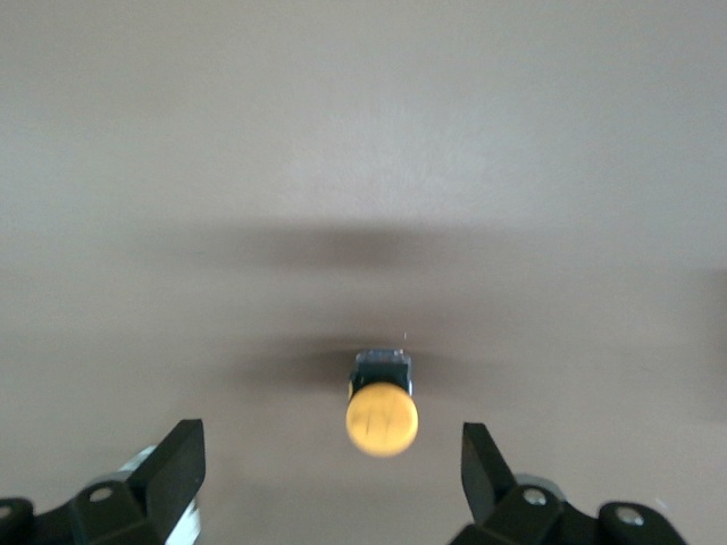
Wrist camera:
- What's nearer the camera in this picture, the yellow button at x=382, y=414 or the surface at x=659, y=69? Answer in a sentence.
- Comparing how far the yellow button at x=382, y=414 and the surface at x=659, y=69 are from the camera, the nearer is the yellow button at x=382, y=414.
- What's nearer the camera in this picture, the surface at x=460, y=504 or the surface at x=666, y=95? Answer in a sentence.
- Comparing how far the surface at x=460, y=504 and the surface at x=666, y=95 are from the camera, the nearer is the surface at x=666, y=95.
- How much distance separates the camera from the surface at x=177, y=160, in mm? Answer in a sentence.
- The distance between the camera and the surface at x=177, y=160 comes out to 283 mm.
- Give me the depth of the surface at x=68, y=286. In mm, please. Answer in a sentence.
- By my estimate, the surface at x=68, y=286 is 297 mm from the camera.
- How much distance separates the camera from the surface at x=35, y=474, in mm? Answer in a sentence.
- The surface at x=35, y=474 appears at a camera distance of 319 mm.
- I want to know how far the surface at x=132, y=271 is from the camera. In mm, please. Answer in a sentence.
- By my estimate, the surface at x=132, y=271 is 295 mm from the camera.
- What is the true 3D distance from the surface at x=659, y=69 to the yellow button at x=382, y=414, in mm? Reply in plain English.
- Straight-line distance, the surface at x=659, y=69 to the yellow button at x=382, y=414: 266 mm.
